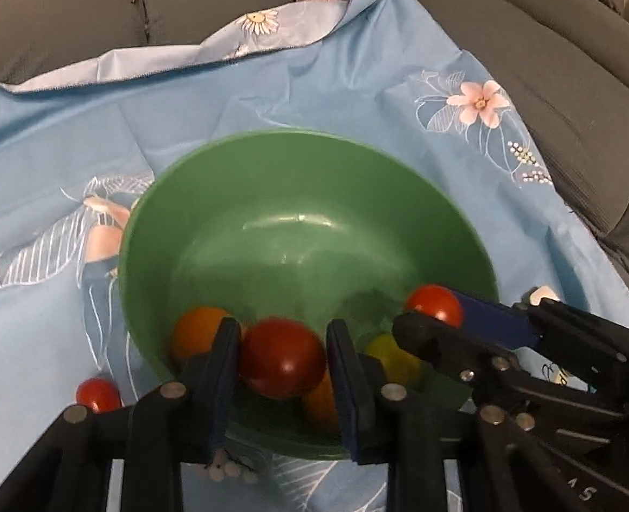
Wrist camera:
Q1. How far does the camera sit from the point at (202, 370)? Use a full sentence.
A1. Along the camera's viewing axis, the point at (202, 370) is 8.8 centimetres out.

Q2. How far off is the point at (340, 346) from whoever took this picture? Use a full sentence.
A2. The point at (340, 346) appears at a camera distance of 10.0 centimetres.

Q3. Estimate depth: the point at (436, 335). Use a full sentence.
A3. By my estimate, the point at (436, 335) is 11.7 centimetres from the camera.

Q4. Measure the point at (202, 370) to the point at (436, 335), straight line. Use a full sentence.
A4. Measured in 3D, the distance from the point at (202, 370) to the point at (436, 335) is 8.4 centimetres.

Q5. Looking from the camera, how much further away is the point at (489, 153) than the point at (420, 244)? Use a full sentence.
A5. Subtracting the depth of the point at (420, 244) from that of the point at (489, 153) gives 22.3 centimetres.

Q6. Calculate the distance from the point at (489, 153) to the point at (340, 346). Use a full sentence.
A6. The real-world distance between the point at (489, 153) and the point at (340, 346) is approximately 49.3 centimetres.

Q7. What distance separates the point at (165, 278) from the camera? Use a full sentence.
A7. Measured from the camera, the point at (165, 278) is 18.4 centimetres away.

